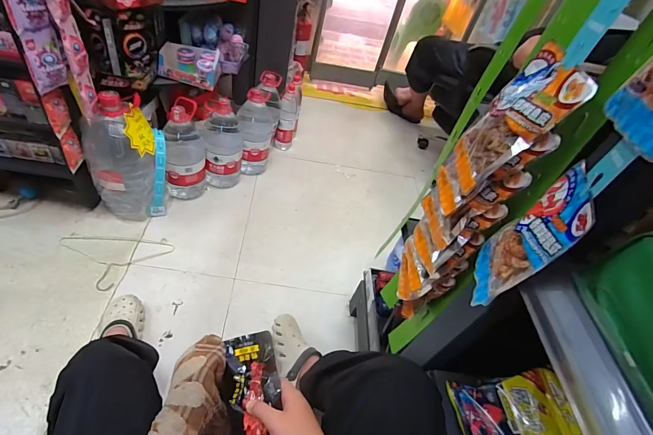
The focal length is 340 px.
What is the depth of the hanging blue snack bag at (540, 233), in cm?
38.4
